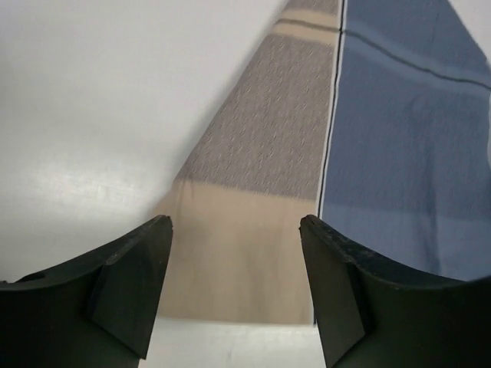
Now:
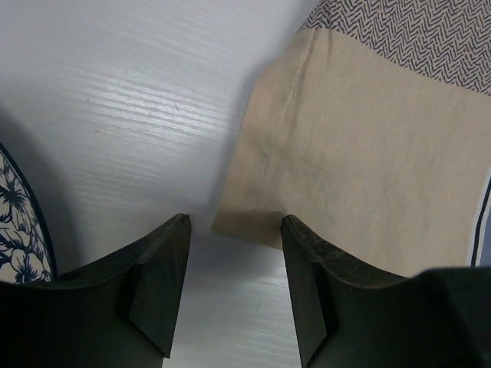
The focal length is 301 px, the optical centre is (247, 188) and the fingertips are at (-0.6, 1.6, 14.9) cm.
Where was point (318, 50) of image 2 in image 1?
[186, 192]
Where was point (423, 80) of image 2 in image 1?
[257, 197]
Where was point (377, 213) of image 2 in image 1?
[245, 284]
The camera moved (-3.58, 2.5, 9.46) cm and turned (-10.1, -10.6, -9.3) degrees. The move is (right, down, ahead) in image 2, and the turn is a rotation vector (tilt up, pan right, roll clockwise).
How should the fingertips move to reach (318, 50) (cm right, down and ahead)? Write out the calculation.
Same point in image 1: (186, 192)
Lens distortion: small
Corrected for the turn = (186, 192) rotated by (10.1, 10.6, 9.3) degrees = (246, 134)
Disparity in y = 134 - 50 = 84 px
Pixels from centre = 134 - 188 = -54 px
Depth = (focal length · move down - pixels from centre · move ahead) / disparity = (301 · 2.5 - (-54) · 9.46) / 84 = (752.5 - (-510.84)) / 84 = 1263.34 / 84 = 15.0 cm
Right of the camera = (x - centre x) · depth / focal length = (318 - 247) · 15.0 / 301 = 3.5 cm
Down from the camera = (y - centre y) · depth / focal length = (50 - 188) · 15.0 / 301 = -6.9 cm
From the fingertips = (right, down, depth) - fingertips = (3.5, -6.9, 15.0) - (-0.6, 1.6, 14.9) = (4.1, -8.5, 0.1) cm
Between the fingers? no
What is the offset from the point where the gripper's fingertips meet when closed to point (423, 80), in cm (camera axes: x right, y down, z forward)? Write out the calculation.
Same point in image 1: (257, 197)
Lens distortion: small
Corrected for the turn = (257, 197) rotated by (10.1, 10.6, 9.3) degrees = (317, 149)
Disparity in x = 317 - 423 = -106 px
Pixels from centre = 317 - 247 = 70 px
Depth = (focal length · move right - pixels from centre · move ahead) / disparity = (301 · (-3.58) - 70 · 9.46) / (-106) = (-1077.58 - 662.2) / (-106) = -1739.78 / (-106) = 16.4 cm
Right of the camera = (x - centre x) · depth / focal length = (423 - 247) · 16.4 / 301 = 9.6 cm
Down from the camera = (y - centre y) · depth / focal length = (80 - 188) · 16.4 / 301 = -5.9 cm
From the fingertips = (right, down, depth) - fingertips = (9.6, -5.9, 16.4) - (-0.6, 1.6, 14.9) = (10.2, -7.5, 1.5) cm
Between the fingers? no
